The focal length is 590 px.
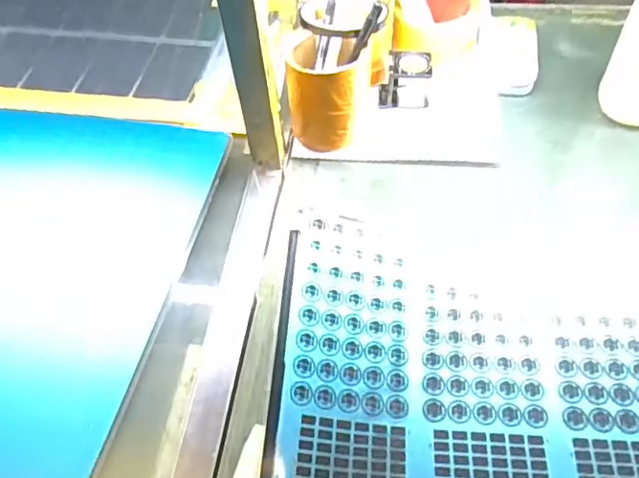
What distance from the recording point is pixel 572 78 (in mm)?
639

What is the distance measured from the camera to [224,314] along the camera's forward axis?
49.8 cm

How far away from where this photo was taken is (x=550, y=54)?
0.653m

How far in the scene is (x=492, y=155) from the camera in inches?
23.82

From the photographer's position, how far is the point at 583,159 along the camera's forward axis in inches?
23.53

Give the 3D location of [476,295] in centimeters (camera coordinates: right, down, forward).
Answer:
(13.3, 4.8, 49.5)

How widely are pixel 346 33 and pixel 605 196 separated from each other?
29.5cm

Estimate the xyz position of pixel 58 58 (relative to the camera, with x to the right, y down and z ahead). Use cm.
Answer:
(-31.7, -21.9, 71.1)

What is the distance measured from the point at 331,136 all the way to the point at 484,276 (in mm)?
201

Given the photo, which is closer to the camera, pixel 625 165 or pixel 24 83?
pixel 625 165

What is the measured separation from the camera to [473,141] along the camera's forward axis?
0.613 meters

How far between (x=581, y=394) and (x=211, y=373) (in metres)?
0.285

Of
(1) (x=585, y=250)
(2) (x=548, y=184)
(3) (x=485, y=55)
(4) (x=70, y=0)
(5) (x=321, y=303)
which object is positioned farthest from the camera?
(4) (x=70, y=0)

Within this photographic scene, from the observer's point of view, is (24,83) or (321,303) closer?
(321,303)

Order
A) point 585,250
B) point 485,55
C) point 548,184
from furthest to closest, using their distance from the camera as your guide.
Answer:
point 485,55, point 548,184, point 585,250

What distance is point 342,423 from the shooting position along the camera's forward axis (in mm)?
429

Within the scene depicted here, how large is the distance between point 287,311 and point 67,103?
0.379m

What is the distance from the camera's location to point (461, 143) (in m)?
0.613

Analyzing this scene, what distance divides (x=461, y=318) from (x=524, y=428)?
0.097m

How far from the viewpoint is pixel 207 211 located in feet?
1.849

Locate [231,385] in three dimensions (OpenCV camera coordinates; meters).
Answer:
(-0.069, 0.115, 0.459)

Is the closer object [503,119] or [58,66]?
[503,119]

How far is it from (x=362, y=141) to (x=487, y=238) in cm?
17.1
